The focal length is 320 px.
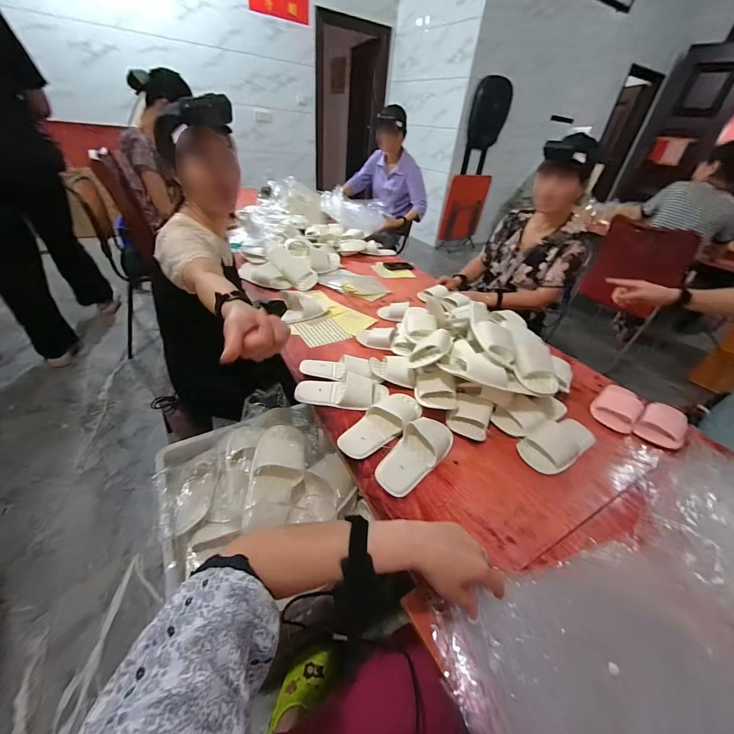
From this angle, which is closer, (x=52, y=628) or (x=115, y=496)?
(x=52, y=628)

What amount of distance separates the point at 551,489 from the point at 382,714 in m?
0.497

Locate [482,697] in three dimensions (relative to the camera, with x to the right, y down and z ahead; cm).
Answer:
(14.1, 40.2, 39.1)

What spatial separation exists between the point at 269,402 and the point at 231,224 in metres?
1.606

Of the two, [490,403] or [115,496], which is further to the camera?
[115,496]

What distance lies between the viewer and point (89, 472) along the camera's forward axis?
3.848 ft

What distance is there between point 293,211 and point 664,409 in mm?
2095

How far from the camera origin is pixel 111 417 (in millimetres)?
1435

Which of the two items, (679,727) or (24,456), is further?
(24,456)

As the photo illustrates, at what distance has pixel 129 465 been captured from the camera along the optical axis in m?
1.225

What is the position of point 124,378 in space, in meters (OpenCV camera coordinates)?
(-1.202, 0.056, 1.593)

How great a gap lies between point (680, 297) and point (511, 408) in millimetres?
763

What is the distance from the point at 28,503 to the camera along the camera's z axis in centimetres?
105.7

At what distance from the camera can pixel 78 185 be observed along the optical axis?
4.756 ft

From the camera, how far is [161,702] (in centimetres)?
20.5

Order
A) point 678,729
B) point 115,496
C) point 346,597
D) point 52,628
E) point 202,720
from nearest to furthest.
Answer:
point 202,720 → point 678,729 → point 346,597 → point 52,628 → point 115,496

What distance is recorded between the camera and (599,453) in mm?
787

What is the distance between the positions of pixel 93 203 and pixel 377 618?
1986 mm

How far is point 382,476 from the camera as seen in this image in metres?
0.644

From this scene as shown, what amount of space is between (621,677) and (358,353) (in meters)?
0.840

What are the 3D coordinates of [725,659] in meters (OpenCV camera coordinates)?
(0.516, 0.420, 0.462)

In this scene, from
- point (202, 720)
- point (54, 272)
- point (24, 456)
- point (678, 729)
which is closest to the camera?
point (202, 720)

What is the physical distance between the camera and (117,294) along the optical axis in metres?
2.050
